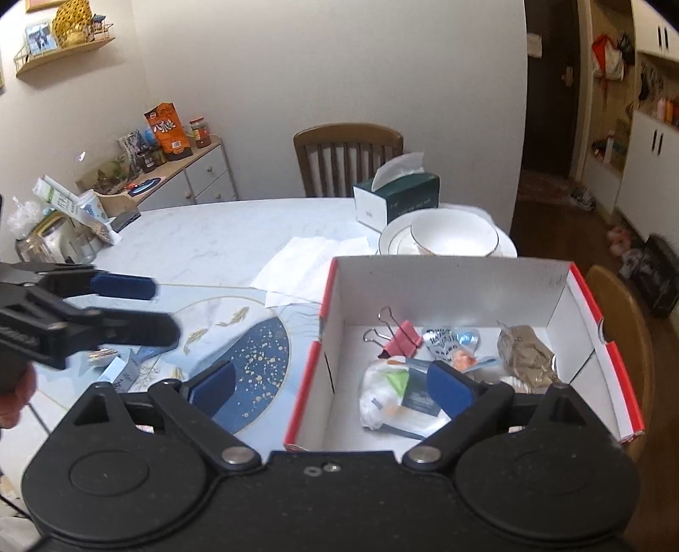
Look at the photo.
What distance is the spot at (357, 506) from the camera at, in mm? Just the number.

42

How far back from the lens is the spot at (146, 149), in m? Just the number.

1.055

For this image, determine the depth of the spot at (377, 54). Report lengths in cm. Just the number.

91.1

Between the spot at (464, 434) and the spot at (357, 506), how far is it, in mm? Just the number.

32

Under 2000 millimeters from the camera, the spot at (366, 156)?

Yes

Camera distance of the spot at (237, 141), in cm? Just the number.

125.9

